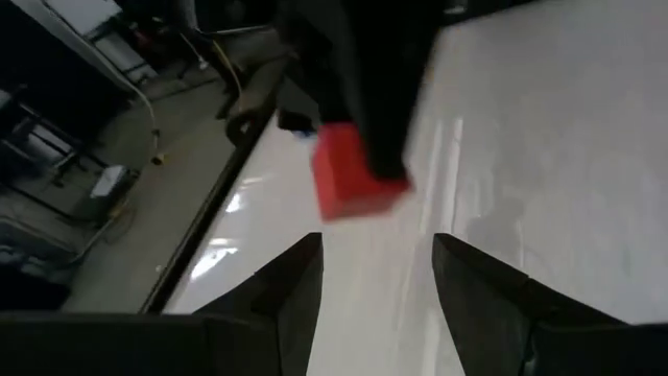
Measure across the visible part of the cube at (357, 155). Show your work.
Real size ~ 3.5 cm
Edges: (352, 123), (367, 214)
Size in pixels = sqrt((367 - 352)**2 + (214 - 123)**2) = 92 px
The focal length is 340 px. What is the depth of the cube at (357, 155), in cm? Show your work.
Distance from the camera = focal length * real size / size in pixels = 340 * 3.5 / 92 = 12.9 cm
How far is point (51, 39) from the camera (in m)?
3.61
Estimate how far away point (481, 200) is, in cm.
31.6
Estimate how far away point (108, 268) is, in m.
2.40
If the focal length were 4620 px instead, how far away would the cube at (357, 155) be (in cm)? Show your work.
Distance from the camera = focal length * real size / size in pixels = 4620 * 3.5 / 92 = 175.8 cm
